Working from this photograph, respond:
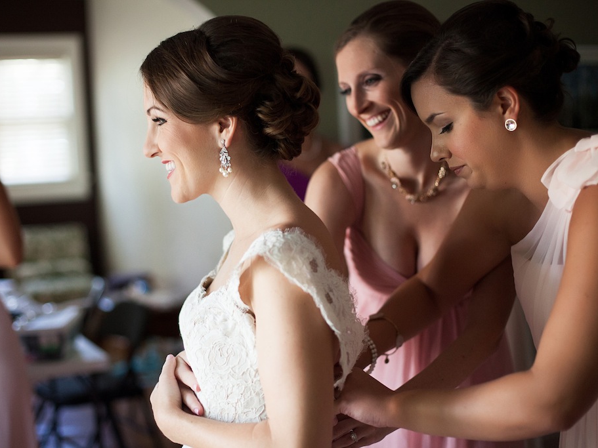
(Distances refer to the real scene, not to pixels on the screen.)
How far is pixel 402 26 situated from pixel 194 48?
2.40ft

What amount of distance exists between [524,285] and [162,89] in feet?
2.73

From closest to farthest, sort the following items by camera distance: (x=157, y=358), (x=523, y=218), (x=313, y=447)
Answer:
1. (x=313, y=447)
2. (x=523, y=218)
3. (x=157, y=358)

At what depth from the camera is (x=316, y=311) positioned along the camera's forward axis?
115 centimetres

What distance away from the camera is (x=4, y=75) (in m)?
7.92

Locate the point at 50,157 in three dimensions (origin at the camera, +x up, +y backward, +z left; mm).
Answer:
(800, -8263, 2993)

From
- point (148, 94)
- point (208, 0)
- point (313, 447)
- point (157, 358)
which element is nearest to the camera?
point (313, 447)

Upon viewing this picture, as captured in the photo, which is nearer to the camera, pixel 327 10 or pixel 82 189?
pixel 327 10

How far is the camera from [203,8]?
2433mm

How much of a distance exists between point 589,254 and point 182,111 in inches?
29.4

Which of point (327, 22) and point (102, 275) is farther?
point (102, 275)

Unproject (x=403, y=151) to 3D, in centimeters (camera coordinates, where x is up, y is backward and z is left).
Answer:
(19, -186, -28)

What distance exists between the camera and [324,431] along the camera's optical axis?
1135mm

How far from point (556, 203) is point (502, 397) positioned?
13.8 inches

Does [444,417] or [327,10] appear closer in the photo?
[444,417]

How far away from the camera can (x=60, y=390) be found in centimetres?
387

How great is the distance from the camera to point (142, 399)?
422 cm

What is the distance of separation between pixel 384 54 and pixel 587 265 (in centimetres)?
90

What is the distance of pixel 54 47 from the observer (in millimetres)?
8148

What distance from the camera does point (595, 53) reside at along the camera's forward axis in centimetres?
221

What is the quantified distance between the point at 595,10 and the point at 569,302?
4.87ft

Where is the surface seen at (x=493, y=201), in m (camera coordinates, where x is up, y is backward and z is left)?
(0.05, -1.65, -0.46)

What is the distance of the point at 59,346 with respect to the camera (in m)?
3.44
